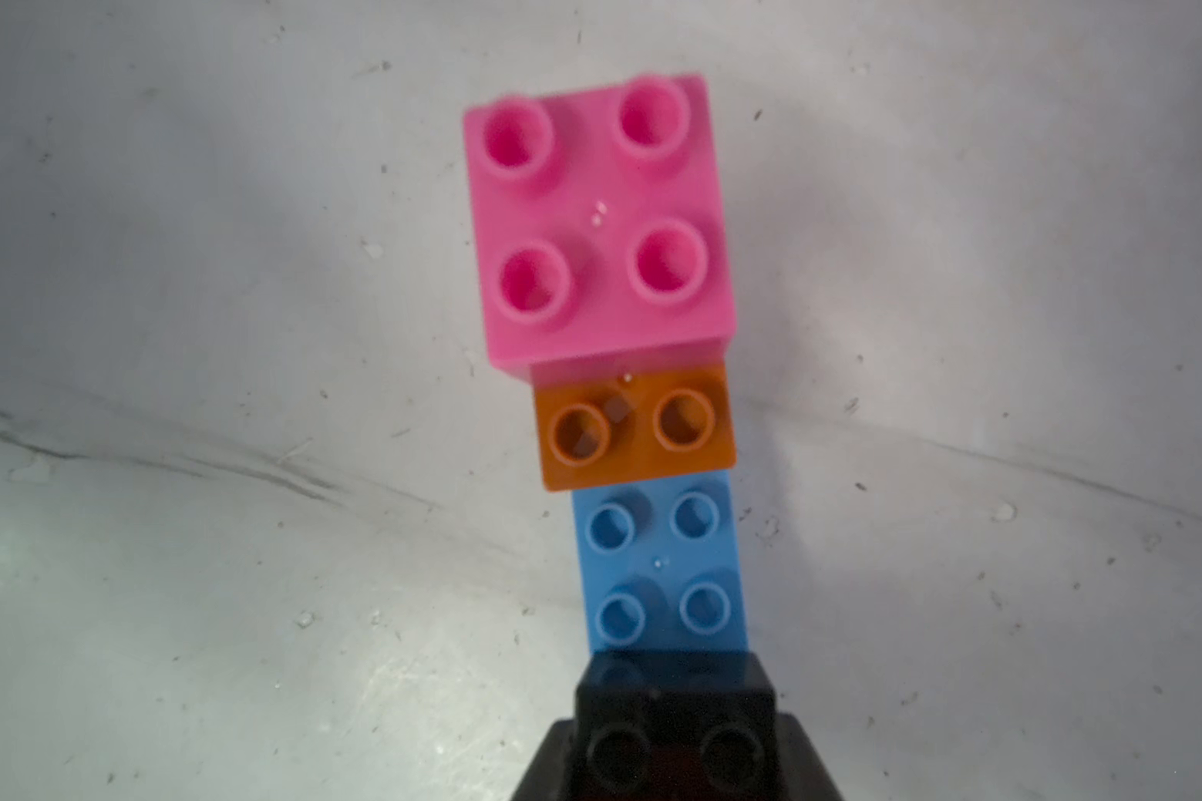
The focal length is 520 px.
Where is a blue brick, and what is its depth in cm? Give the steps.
Position in the image: (661, 560)
Edge pixels: (581, 579), (738, 560)
Size in the image = √((738 - 581)² + (579 - 560)²) = 158 px
Real size ≈ 3.0 cm
Depth = focal length × real size / size in the image = 520 × 3.0 / 158 = 9.9 cm
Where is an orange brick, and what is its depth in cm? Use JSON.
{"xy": [638, 438], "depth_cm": 8.3}
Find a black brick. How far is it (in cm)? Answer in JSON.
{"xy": [675, 721], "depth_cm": 7.9}
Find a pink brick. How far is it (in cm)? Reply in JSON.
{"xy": [601, 215], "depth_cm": 6.6}
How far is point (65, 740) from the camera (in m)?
0.124
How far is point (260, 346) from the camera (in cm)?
12.5
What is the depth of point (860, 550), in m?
0.120
